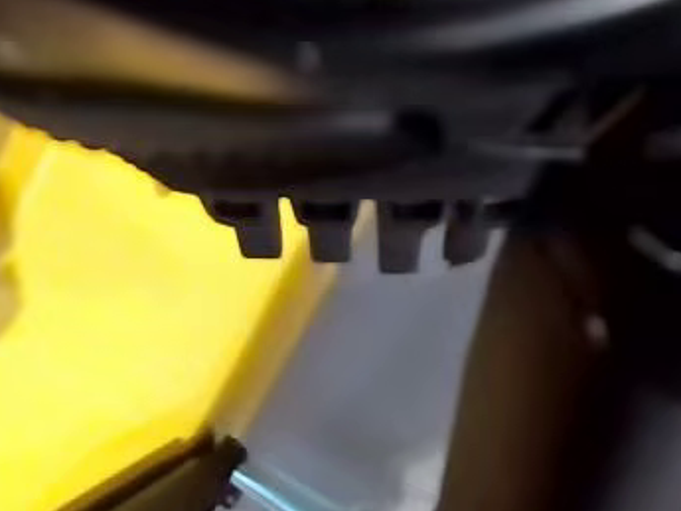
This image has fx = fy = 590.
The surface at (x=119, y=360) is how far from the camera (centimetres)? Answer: 21.4
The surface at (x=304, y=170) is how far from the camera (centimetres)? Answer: 6.4
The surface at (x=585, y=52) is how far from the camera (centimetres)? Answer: 4.8
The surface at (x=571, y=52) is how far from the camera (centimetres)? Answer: 4.8
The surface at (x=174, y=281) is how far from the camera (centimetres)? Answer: 22.9
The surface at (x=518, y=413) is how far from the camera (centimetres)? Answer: 5.4
